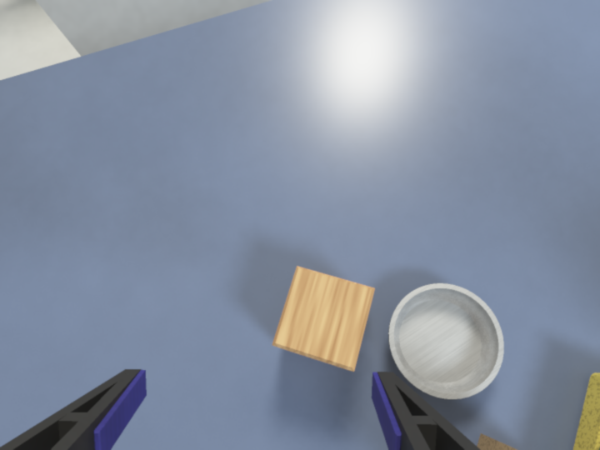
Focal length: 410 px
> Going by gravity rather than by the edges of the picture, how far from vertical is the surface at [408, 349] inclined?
90 deg
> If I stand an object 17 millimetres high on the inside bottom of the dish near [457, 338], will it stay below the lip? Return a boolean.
False
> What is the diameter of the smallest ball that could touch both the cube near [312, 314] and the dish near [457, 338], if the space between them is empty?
13 millimetres
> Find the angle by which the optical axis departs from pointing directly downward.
19 deg
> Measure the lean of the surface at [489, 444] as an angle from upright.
0 deg
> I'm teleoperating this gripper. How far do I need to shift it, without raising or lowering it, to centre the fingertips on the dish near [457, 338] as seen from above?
81 millimetres
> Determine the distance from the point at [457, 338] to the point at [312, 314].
84 millimetres
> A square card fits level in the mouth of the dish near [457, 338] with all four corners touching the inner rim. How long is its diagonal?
51 millimetres
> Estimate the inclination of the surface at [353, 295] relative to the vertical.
90 deg
